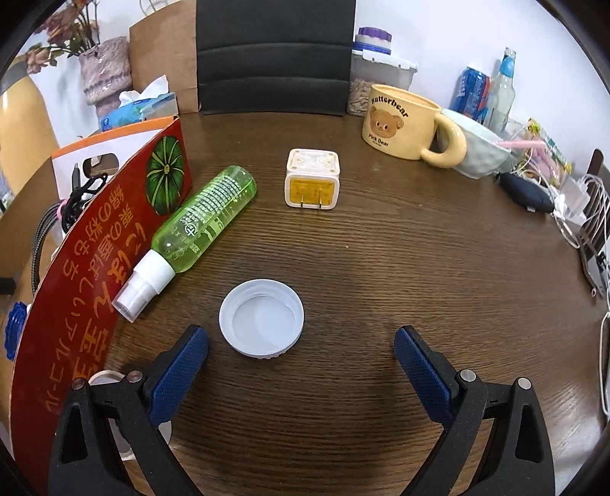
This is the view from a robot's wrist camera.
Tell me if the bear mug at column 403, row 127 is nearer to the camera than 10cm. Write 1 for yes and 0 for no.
0
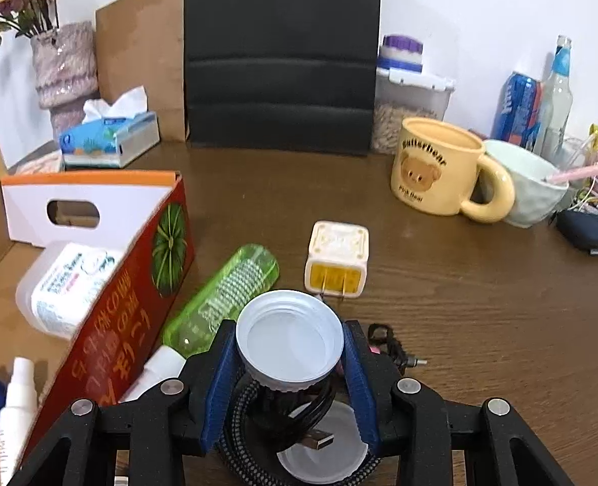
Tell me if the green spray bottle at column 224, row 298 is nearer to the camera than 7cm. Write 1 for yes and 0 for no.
0
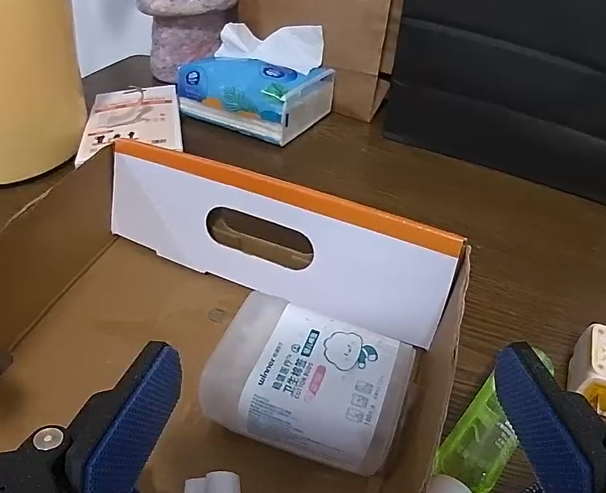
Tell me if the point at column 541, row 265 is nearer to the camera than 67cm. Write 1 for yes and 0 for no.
1
